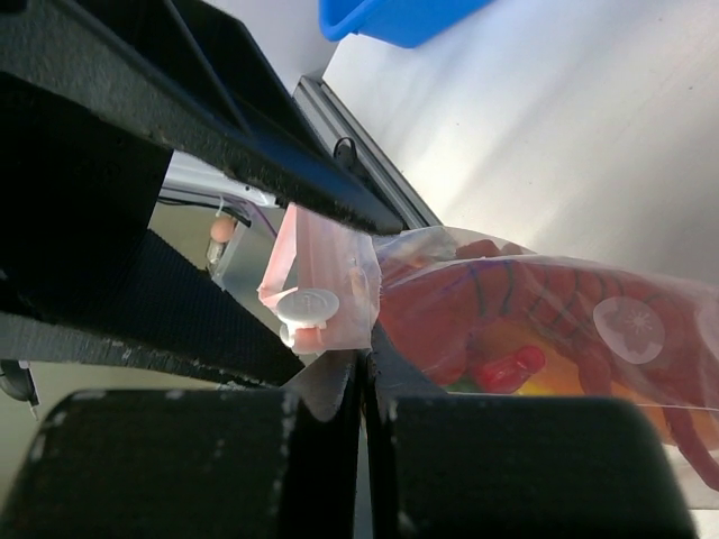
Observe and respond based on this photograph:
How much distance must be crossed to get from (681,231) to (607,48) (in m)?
0.181

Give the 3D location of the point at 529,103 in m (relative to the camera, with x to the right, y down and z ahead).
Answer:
(0.169, -0.173, 0.447)

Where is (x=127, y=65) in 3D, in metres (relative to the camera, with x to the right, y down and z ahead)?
(-0.043, -0.037, 0.078)

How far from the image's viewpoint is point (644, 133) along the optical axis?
1.201 ft

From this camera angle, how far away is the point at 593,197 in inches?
15.48

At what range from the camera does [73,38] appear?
75 millimetres

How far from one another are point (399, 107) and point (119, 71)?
1.827ft

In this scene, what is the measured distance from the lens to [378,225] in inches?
4.00

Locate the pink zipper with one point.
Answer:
[322,264]

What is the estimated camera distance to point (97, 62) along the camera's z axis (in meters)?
0.077

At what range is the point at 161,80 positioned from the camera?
0.081m

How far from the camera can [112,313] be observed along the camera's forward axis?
0.107 meters

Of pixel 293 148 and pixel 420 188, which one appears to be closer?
pixel 293 148

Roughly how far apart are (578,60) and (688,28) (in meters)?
0.086

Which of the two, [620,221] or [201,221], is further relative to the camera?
[201,221]

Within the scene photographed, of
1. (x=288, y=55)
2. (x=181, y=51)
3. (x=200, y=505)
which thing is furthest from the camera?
(x=288, y=55)

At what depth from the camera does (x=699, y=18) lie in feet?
1.123

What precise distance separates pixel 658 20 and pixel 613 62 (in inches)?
1.60
